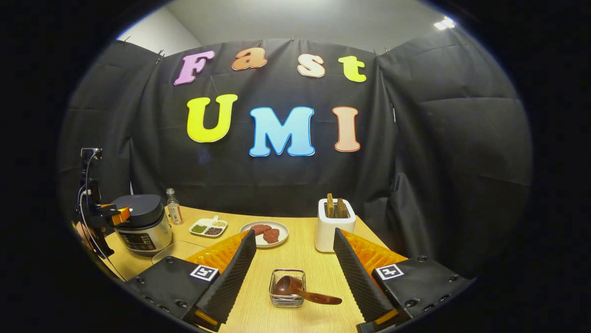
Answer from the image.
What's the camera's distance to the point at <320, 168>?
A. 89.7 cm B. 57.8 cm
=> A. 89.7 cm
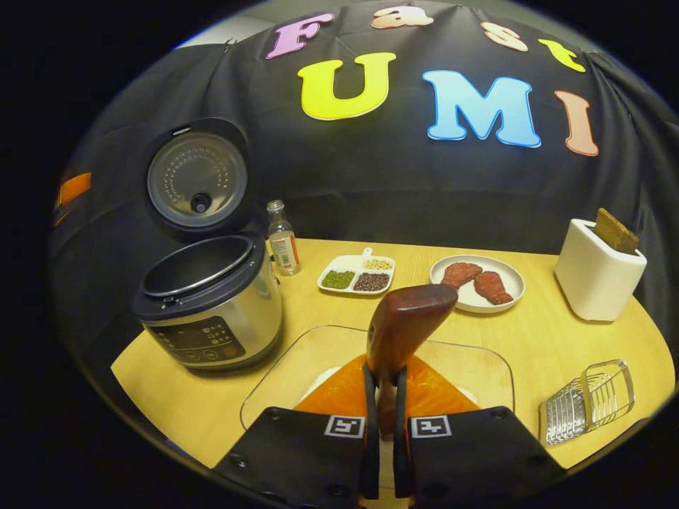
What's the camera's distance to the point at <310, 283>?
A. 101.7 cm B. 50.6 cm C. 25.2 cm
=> B. 50.6 cm
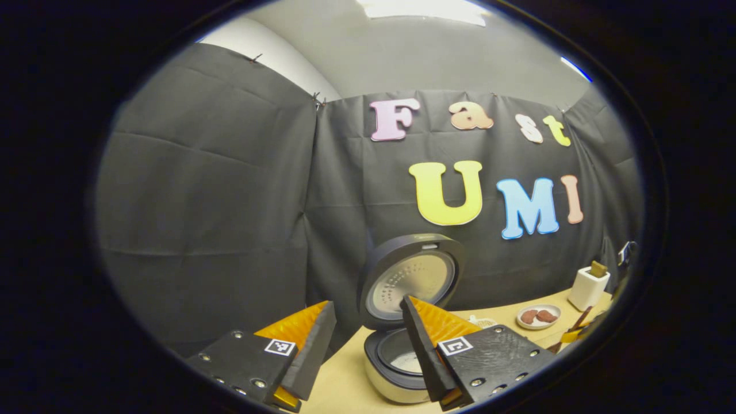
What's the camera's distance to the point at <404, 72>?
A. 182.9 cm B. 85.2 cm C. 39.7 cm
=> A. 182.9 cm
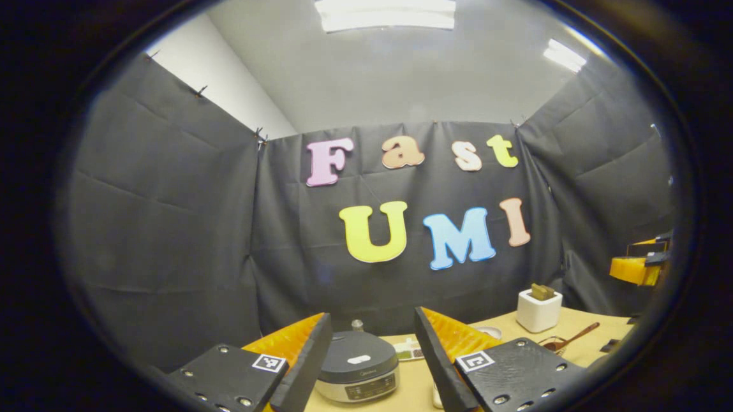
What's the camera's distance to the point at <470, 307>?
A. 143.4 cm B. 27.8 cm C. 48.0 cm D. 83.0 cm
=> D. 83.0 cm
